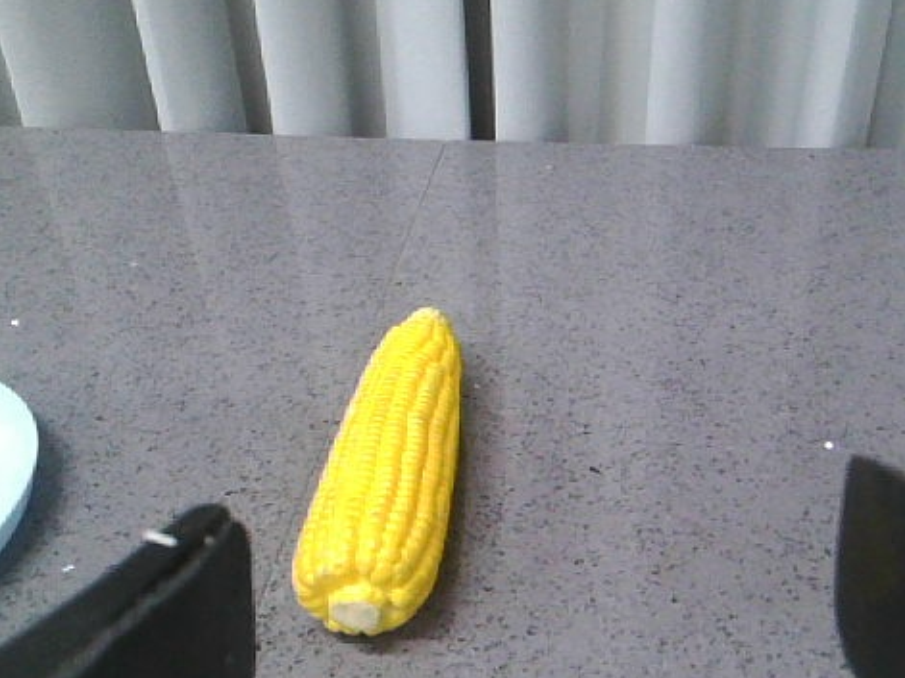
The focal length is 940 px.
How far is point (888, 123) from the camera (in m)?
0.711
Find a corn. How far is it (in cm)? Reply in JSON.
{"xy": [373, 531], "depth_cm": 32.5}
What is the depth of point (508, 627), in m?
0.346
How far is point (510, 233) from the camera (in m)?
0.600
